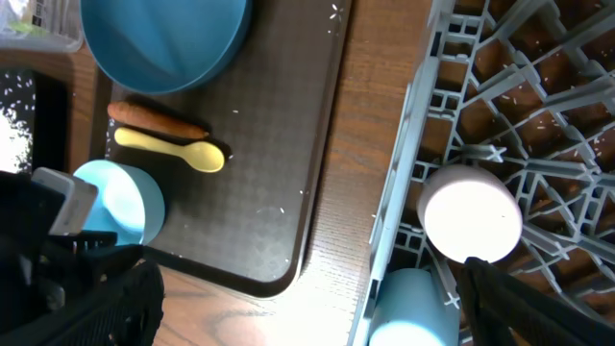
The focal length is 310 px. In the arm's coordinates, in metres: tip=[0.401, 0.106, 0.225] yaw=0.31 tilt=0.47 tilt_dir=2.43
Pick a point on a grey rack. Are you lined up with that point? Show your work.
Grey rack: at (569, 160)
Spot straight below the gripper: (363, 198)
Offset right in the picture: about 0.174 m
Offset up in the picture: about 0.041 m
Picture right, in the arm's axes = (cos(yaw), sin(yaw)) = (cos(0.31), sin(0.31)) = (0.952, 0.305)
Picture up, in the arm's axes = (-sin(yaw), cos(yaw)) = (-0.305, 0.952)
Move = offset right * picture right + offset up * picture up = 0.174 * (0.952, 0.305) + 0.041 * (-0.305, 0.952) = (0.153, 0.092) m
Target = tip + move = (0.401, 0.106) + (0.153, 0.092) = (0.554, 0.198) m
Length of the move = sqrt(0.153^2 + 0.092^2) = 0.179 m
Lined up (within 0.02 m)? 0.179 >= 0.02, so no
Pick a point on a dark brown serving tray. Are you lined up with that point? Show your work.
Dark brown serving tray: at (232, 238)
Spot straight below the gripper: (363, 198)
Offset right in the picture: about -0.149 m
Offset up in the picture: about -0.053 m
Picture right, in the arm's axes = (cos(yaw), sin(yaw)) = (cos(0.31), sin(0.31)) = (0.952, 0.305)
Picture up, in the arm's axes = (-sin(yaw), cos(yaw)) = (-0.305, 0.952)
Move = offset right * picture right + offset up * picture up = -0.149 * (0.952, 0.305) + (-0.053) * (-0.305, 0.952) = (-0.126, -0.096) m
Target = tip + move = (0.401, 0.106) + (-0.126, -0.096) = (0.275, 0.010) m
Length of the move = sqrt((-0.126)^2 + (-0.096)^2) = 0.158 m
Lined up (within 0.02 m)? 0.158 >= 0.02, so no
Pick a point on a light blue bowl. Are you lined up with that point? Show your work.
Light blue bowl: at (165, 42)
Spot straight below the gripper: (363, 198)
Offset right in the picture: about -0.231 m
Offset up in the picture: about 0.176 m
Picture right, in the arm's axes = (cos(yaw), sin(yaw)) = (cos(0.31), sin(0.31)) = (0.952, 0.305)
Picture up, in the arm's axes = (-sin(yaw), cos(yaw)) = (-0.305, 0.952)
Move = offset right * picture right + offset up * picture up = -0.231 * (0.952, 0.305) + 0.176 * (-0.305, 0.952) = (-0.274, 0.097) m
Target = tip + move = (0.401, 0.106) + (-0.274, 0.097) = (0.127, 0.203) m
Length of the move = sqrt((-0.274)^2 + 0.097^2) = 0.291 m
Lined up (within 0.02 m)? 0.291 >= 0.02, so no
